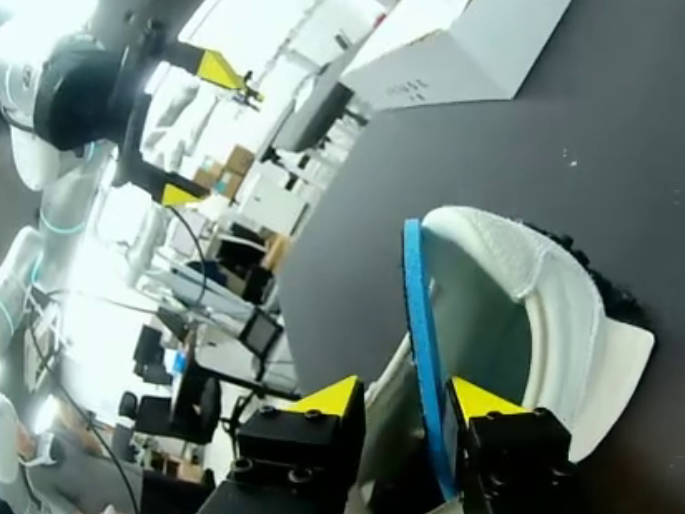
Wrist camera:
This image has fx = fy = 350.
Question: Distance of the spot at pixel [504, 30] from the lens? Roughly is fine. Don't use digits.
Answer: eleven inches

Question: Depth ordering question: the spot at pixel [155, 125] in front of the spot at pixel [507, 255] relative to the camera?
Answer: no

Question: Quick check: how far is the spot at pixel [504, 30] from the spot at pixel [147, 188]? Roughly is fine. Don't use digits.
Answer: fourteen inches

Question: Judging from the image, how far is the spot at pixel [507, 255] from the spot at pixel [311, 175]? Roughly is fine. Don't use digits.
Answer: one hundred forty inches

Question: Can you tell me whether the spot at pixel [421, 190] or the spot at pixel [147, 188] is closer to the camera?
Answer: the spot at pixel [147, 188]

